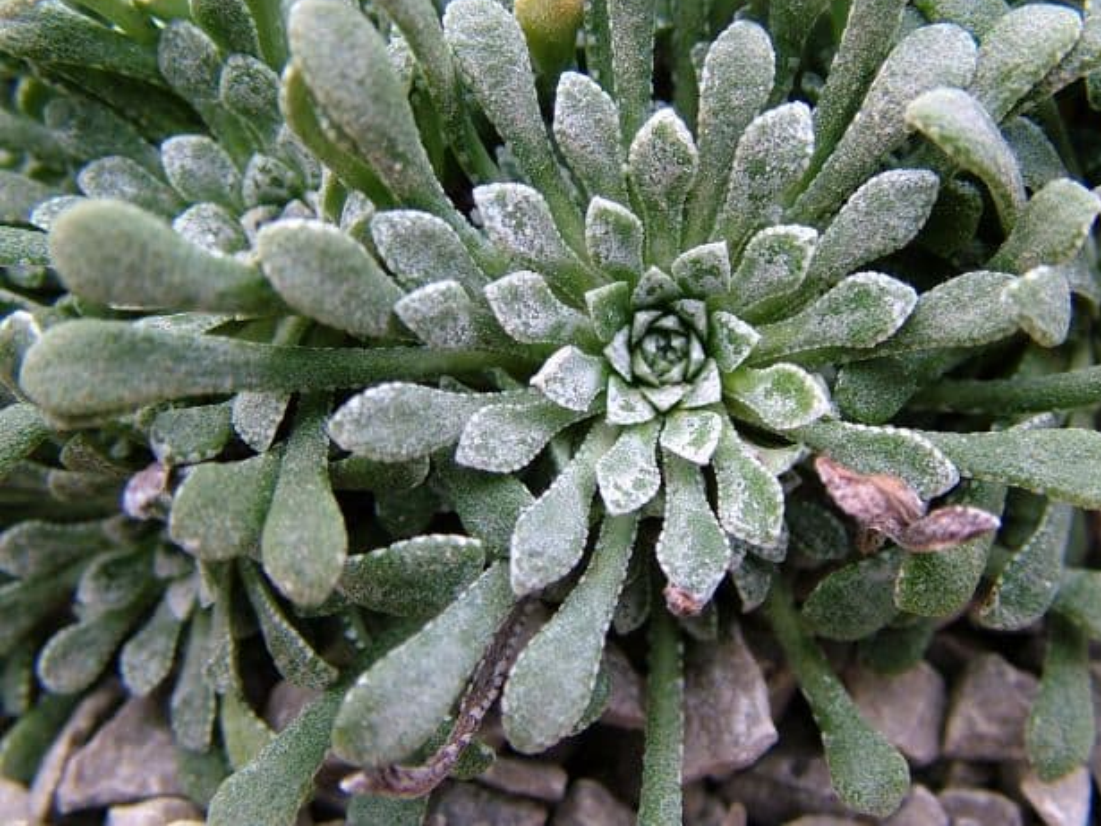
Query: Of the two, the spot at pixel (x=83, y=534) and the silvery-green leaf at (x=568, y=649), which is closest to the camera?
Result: The silvery-green leaf at (x=568, y=649).
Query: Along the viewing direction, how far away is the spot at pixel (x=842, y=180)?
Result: 5 inches.
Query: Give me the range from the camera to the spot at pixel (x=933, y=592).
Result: 5 inches.
